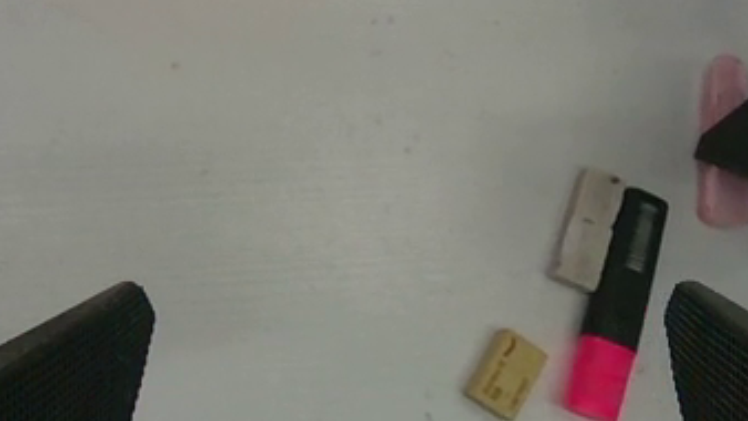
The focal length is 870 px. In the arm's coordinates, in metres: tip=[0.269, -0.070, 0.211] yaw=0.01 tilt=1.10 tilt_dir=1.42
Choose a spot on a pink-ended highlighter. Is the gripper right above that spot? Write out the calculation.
Pink-ended highlighter: at (614, 302)
Where the gripper would land: (255, 371)
Error right in the image ≈ 0.151 m
Error up in the image ≈ 0.031 m
Image right, in the arm's axes = (cos(yaw), sin(yaw)) = (cos(0.01), sin(0.01)) = (1.000, 0.010)
Image up, in the arm's axes = (-sin(yaw), cos(yaw)) = (-0.010, 1.000)
Move = error right · image right + error up · image up = 0.151 · (1.000, 0.010) + 0.031 · (-0.010, 1.000) = (0.151, 0.033) m
Goal = tip + move = (0.269, -0.070) + (0.151, 0.033) = (0.420, -0.037) m
Distance to move = √(0.151² + 0.033²) = 0.155 m
Lined up (within 0.02 m)? 0.155 ≥ 0.02, so no
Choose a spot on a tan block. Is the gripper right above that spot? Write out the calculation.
Tan block: at (503, 373)
Where the gripper would land: (255, 371)
Error right in the image ≈ 0.100 m
Error up in the image ≈ 0.001 m
Image right, in the arm's axes = (cos(yaw), sin(yaw)) = (cos(0.01), sin(0.01)) = (1.000, 0.010)
Image up, in the arm's axes = (-sin(yaw), cos(yaw)) = (-0.010, 1.000)
Move = error right · image right + error up · image up = 0.100 · (1.000, 0.010) + 0.001 · (-0.010, 1.000) = (0.100, 0.002) m
Goal = tip + move = (0.269, -0.070) + (0.100, 0.002) = (0.369, -0.068) m
Distance to move = √(0.100² + 0.002²) = 0.100 m
Lined up (within 0.02 m)? 0.100 ≥ 0.02, so no
